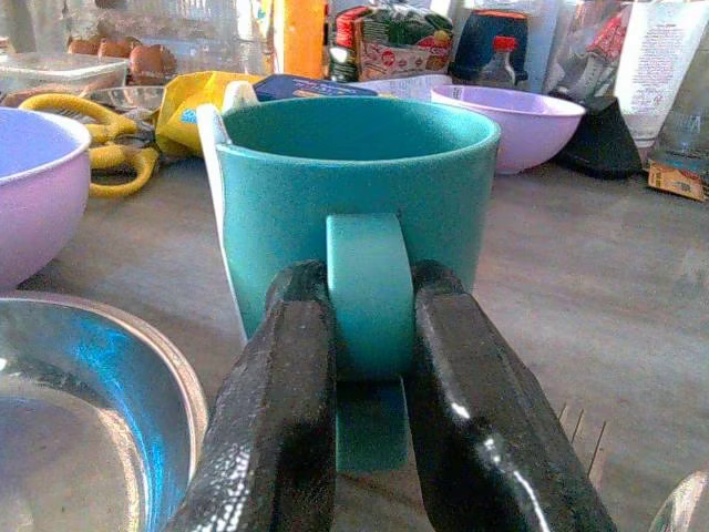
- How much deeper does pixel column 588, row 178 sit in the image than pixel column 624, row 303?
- The gap is 17.8 cm.
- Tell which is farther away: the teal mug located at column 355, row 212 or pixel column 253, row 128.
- Pixel column 253, row 128 sits farther back.
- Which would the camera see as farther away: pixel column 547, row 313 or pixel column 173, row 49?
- Pixel column 173, row 49 is further.
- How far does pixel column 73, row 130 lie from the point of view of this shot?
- 21.0 cm from the camera.
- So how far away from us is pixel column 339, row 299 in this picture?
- 7.8 cm, roughly.
